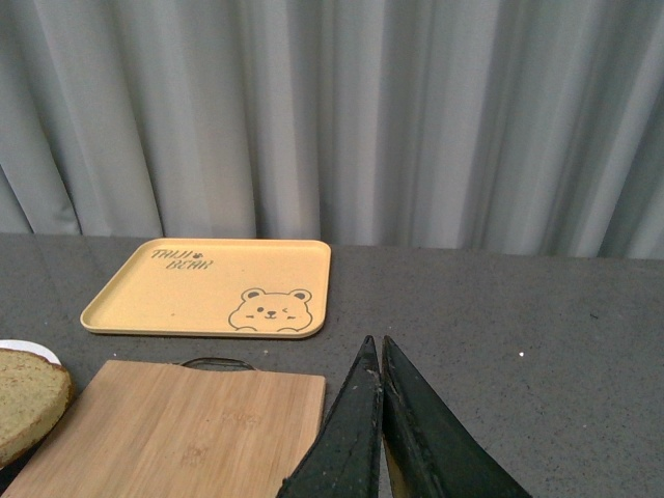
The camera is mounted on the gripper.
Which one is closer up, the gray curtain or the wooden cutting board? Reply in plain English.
The wooden cutting board is nearer.

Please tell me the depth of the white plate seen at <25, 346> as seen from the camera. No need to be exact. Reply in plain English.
Close to 443 mm.

